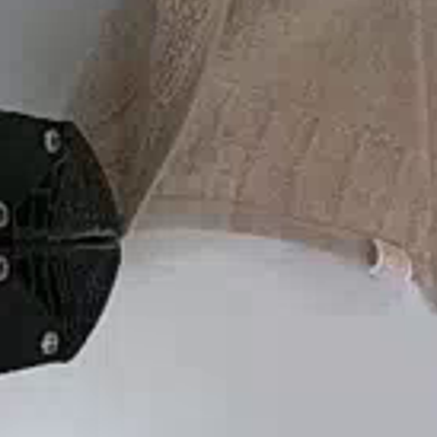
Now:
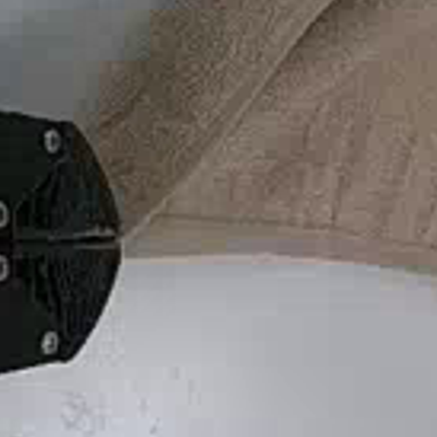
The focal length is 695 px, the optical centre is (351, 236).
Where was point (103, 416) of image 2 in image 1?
out of view
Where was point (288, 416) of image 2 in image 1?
out of view
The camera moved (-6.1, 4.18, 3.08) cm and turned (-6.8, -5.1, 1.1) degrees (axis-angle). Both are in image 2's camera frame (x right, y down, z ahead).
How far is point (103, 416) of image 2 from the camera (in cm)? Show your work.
Same point in image 1: out of view, so can't triangulate
Depth ≈ 29.7 cm
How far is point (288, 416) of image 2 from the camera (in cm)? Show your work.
Same point in image 1: out of view, so can't triangulate
Depth ≈ 36.0 cm
